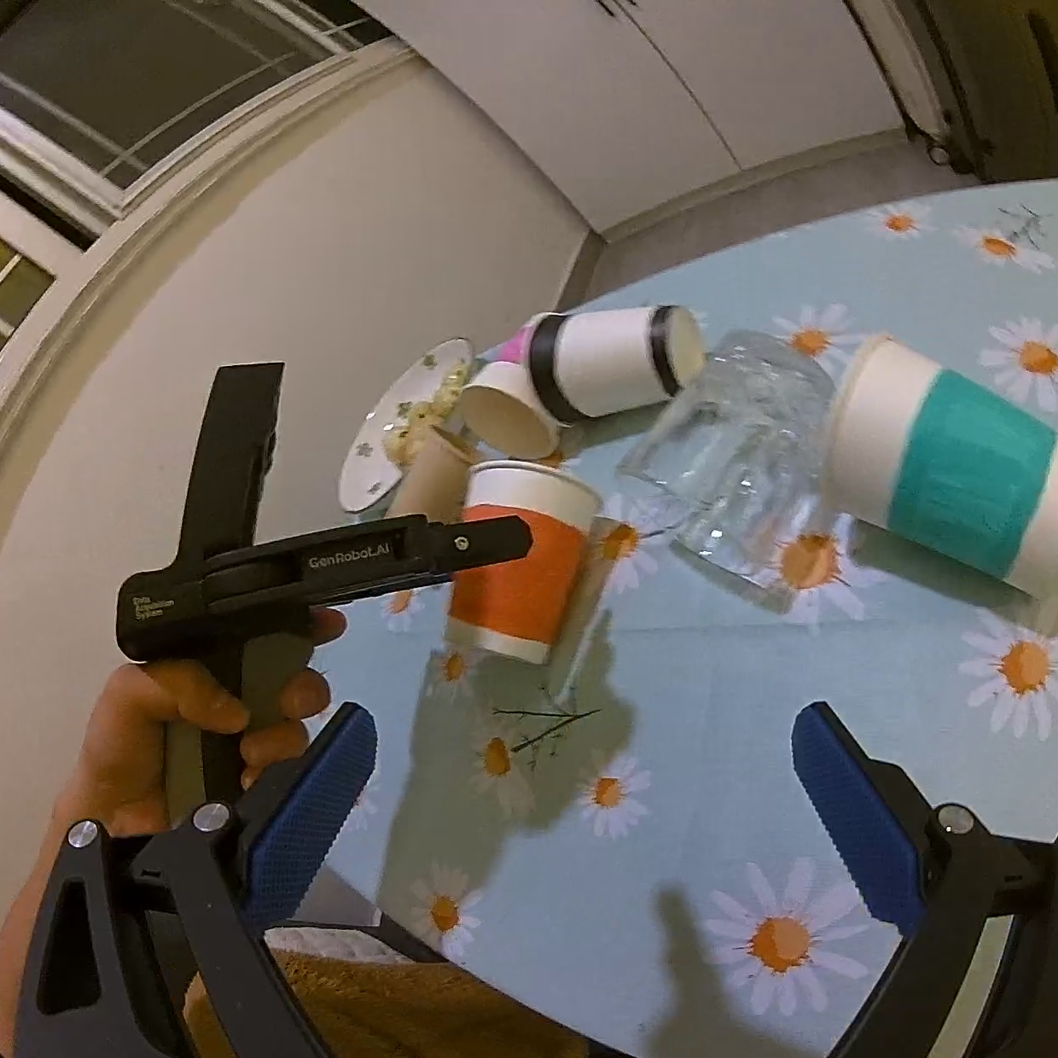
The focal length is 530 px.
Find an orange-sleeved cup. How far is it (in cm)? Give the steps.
Pixel: (507, 606)
Edges: (494, 652), (541, 465)
Apparent span = sqrt((541 - 494)^2 + (652 - 465)^2) = 193 px
Physical span ≈ 9.3 cm
Distance = focal length * physical span / apparent span = 530 * 9.3 / 193 = 25.5 cm
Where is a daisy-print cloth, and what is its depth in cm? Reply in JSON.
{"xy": [620, 852], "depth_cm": 20.1}
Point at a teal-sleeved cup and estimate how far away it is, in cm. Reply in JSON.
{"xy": [933, 460], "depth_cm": 13.1}
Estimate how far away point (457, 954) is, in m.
0.221
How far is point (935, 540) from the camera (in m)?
0.146
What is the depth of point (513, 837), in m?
0.237
